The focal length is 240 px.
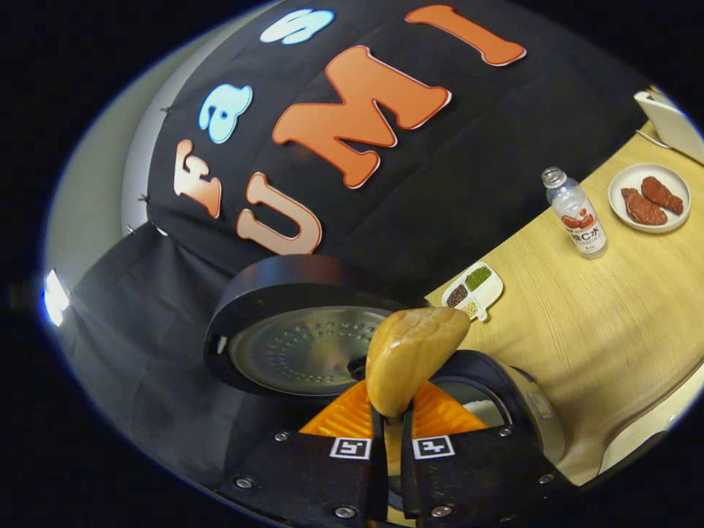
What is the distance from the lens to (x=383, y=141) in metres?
0.45

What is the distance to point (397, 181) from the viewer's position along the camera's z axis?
506mm

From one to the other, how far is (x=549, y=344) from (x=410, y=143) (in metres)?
0.51

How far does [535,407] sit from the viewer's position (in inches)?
4.78

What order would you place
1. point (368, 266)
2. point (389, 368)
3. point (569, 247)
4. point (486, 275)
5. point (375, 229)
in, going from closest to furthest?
point (389, 368) < point (569, 247) < point (486, 275) < point (375, 229) < point (368, 266)

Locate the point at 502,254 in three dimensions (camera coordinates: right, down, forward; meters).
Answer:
(0.359, -0.029, 0.481)

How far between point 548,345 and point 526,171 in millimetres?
419

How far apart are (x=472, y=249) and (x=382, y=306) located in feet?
1.73

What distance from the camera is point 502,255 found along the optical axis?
0.48 meters

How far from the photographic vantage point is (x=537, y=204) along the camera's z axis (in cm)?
41.6

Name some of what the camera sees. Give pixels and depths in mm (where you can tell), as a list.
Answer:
- plate [649, 199]
- bottle [575, 215]: 205 mm
- spoon [411, 352]: 80 mm
- white box [677, 129]
- table [614, 314]
- cooker [504, 398]: 139 mm

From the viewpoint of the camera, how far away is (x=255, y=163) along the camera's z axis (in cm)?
56.6

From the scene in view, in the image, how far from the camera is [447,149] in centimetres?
41.8

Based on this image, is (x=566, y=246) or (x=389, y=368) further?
(x=566, y=246)

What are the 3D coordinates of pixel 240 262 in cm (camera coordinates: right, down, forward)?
(-37.3, -0.6, 72.0)

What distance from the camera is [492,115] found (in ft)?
1.07

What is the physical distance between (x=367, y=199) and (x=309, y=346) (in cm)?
45.3

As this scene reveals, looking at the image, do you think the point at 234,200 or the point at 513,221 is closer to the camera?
the point at 513,221
